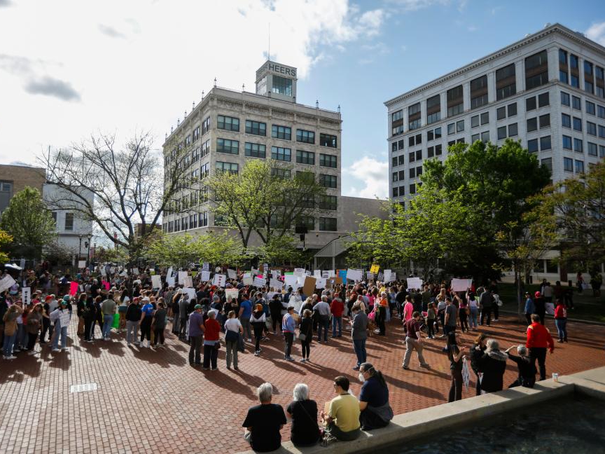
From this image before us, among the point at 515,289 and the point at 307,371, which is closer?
the point at 307,371

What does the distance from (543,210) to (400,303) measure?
10142 mm

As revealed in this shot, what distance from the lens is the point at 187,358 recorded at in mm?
13250

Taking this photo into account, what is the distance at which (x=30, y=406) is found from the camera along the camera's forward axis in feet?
28.2

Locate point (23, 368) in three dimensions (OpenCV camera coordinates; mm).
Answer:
(-8000, 4062, 11270)

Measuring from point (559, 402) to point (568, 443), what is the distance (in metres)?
2.35

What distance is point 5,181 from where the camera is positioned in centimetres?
6776

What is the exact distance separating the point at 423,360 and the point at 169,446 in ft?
27.2

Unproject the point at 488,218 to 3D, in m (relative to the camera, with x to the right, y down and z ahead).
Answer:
(15.95, -0.69, 34.72)

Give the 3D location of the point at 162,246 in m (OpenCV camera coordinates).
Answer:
(-12.12, 1.72, 34.20)

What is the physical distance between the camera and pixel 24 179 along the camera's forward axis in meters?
68.7

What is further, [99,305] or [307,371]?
[99,305]

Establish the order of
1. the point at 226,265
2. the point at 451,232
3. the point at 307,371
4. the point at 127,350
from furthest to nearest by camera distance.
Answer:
1. the point at 226,265
2. the point at 451,232
3. the point at 127,350
4. the point at 307,371

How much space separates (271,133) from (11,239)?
4210cm

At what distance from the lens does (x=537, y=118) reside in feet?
181

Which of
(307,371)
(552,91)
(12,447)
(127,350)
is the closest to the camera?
(12,447)

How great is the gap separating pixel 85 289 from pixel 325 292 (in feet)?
51.8

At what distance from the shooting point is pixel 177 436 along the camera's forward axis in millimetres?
7382

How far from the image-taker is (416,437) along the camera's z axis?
7.56 m

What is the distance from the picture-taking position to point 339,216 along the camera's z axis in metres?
62.3

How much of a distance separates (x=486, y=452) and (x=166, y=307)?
1638cm

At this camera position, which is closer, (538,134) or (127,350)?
(127,350)

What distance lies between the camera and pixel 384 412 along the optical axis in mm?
7201
